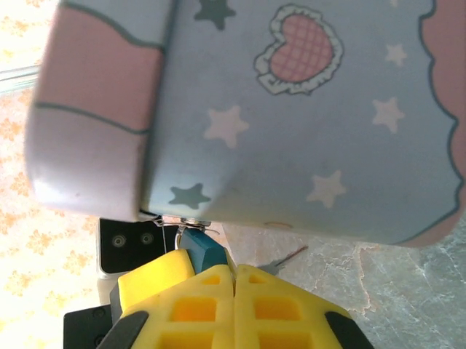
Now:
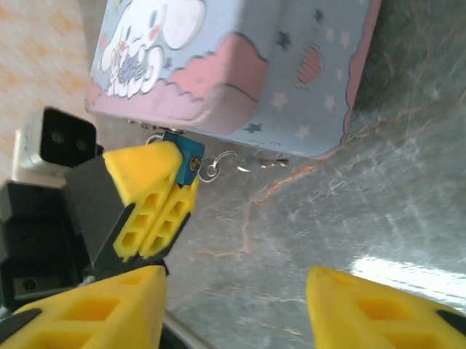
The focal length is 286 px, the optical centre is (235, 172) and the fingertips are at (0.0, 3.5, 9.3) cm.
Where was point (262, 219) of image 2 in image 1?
[380, 271]
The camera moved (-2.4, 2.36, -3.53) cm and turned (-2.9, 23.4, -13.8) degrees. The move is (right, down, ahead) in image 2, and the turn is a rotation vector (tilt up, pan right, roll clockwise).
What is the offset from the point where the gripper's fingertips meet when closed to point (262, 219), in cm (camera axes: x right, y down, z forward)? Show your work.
Same point in image 1: (380, 271)
Lens distortion: small
Without the rotation = (380, 271) rotated by (2.9, -23.4, 13.8) degrees = (230, 262)
Shift in y = 262 - 219 = 43 px
Pixels from centre = 262 - 172 = 90 px
Depth = (focal length × move down - pixels from centre × move ahead) / shift = (286 × 2.36 - 90 × (-3.53)) / 43 = (674.96 - (-317.7)) / 43 = 992.66 / 43 = 23.1 cm
Right of the camera = (x - centre x) × depth / focal length = (262 - 235) × 23.1 / 286 = 2.2 cm
Down from the camera = (y - centre y) × depth / focal length = (219 - 172) × 23.1 / 286 = 3.8 cm
From the fingertips = (right, down, depth) - fingertips = (2.2, 3.8, 23.1) - (0.0, 3.5, 9.3) = (2.2, 0.3, 13.8) cm
Is that point where the fingertips would close? no
